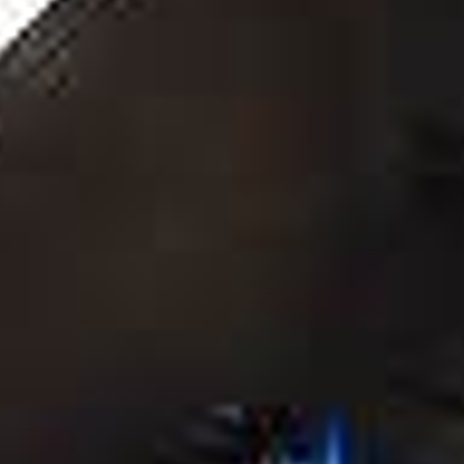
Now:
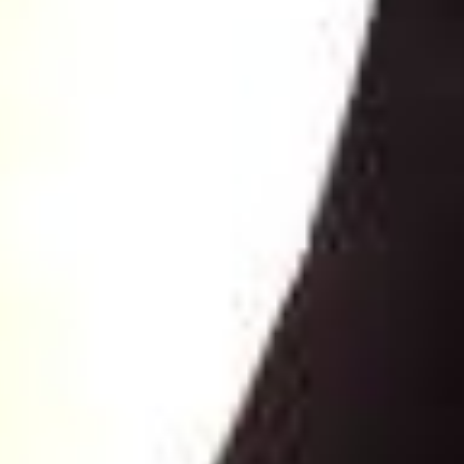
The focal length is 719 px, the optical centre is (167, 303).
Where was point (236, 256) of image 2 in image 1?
out of view
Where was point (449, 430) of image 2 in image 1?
[341, 317]
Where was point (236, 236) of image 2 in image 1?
out of view
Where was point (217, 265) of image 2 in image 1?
out of view
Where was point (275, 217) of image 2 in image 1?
out of view
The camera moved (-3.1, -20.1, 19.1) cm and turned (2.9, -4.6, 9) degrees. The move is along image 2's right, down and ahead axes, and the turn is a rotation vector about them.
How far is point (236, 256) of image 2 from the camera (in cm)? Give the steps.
In image 1: out of view, so can't triangulate
Estimated depth ≈ 14.1 cm
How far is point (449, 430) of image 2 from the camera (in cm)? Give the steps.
In image 1: (341, 317)
Lens distortion: too large to triangulate
Estimated depth ≈ 130.1 cm
